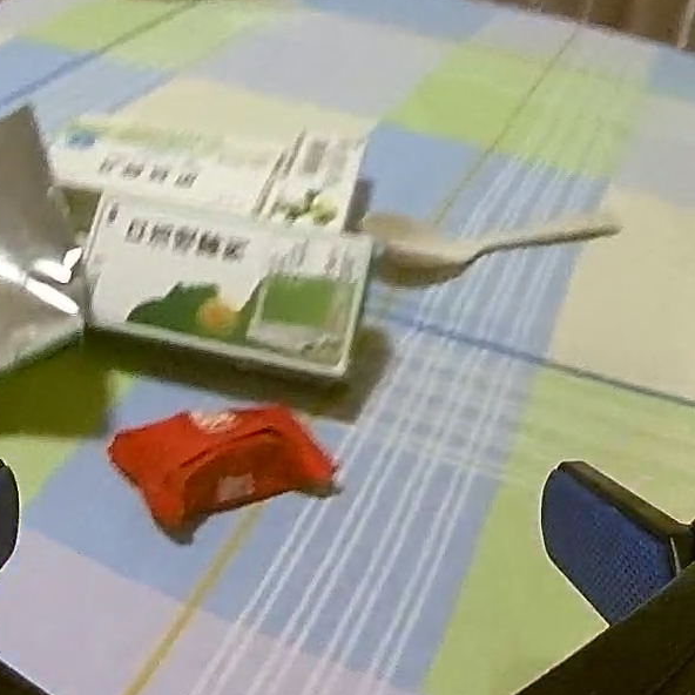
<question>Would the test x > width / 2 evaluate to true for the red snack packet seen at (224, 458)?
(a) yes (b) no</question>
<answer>b</answer>
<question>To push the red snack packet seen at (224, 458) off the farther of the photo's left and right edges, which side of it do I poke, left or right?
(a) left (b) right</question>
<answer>a</answer>
